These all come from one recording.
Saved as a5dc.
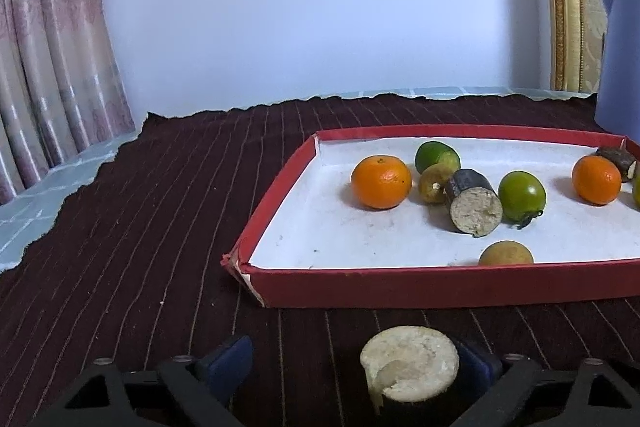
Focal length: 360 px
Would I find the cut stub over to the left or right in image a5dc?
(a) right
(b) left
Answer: a
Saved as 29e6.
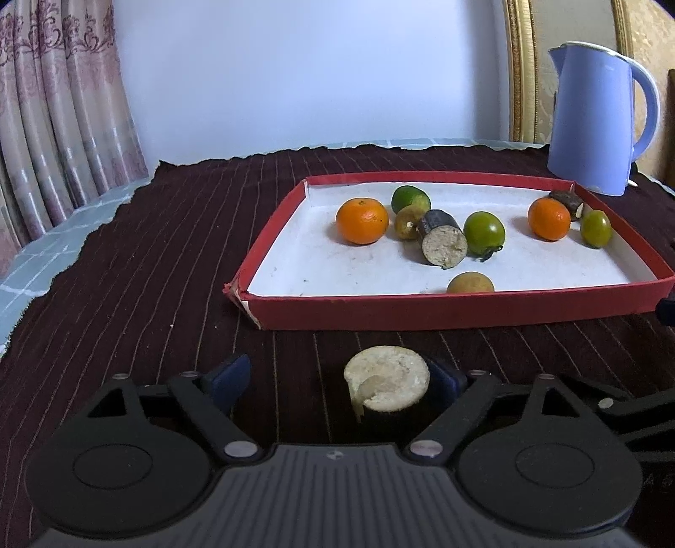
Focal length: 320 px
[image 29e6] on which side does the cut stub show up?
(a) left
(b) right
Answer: b
